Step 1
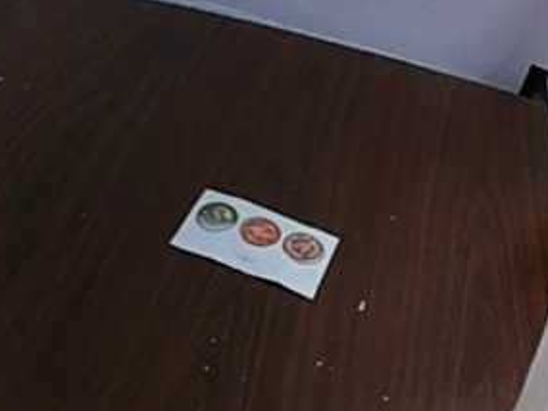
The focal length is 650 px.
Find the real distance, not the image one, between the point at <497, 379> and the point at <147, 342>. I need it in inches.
9.6 inches
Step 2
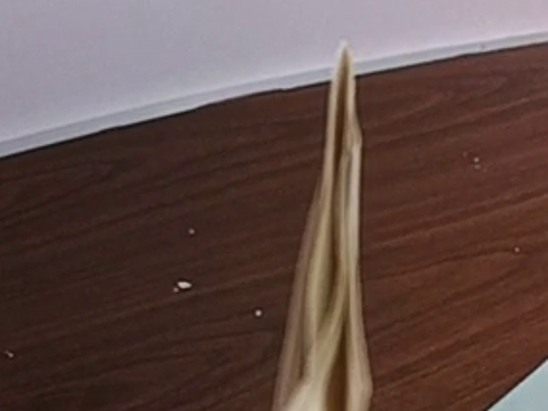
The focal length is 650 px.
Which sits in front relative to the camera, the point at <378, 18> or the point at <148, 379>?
the point at <148, 379>
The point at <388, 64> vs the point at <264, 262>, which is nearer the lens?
the point at <264, 262>
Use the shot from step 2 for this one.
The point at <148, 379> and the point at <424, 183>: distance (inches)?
10.7 inches
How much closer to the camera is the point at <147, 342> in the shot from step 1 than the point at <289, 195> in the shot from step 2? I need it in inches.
3.4 inches
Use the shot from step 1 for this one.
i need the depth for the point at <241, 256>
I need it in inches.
19.0 inches
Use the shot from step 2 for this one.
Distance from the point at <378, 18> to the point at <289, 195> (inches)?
9.0 inches
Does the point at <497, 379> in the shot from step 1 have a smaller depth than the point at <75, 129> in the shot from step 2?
yes
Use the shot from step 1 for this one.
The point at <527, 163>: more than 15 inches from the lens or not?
yes
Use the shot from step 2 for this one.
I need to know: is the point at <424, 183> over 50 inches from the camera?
no
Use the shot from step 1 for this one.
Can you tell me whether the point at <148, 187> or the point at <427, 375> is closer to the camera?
the point at <427, 375>
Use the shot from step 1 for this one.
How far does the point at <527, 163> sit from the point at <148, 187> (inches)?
14.7 inches
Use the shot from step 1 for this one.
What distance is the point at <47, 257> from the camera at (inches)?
17.9 inches
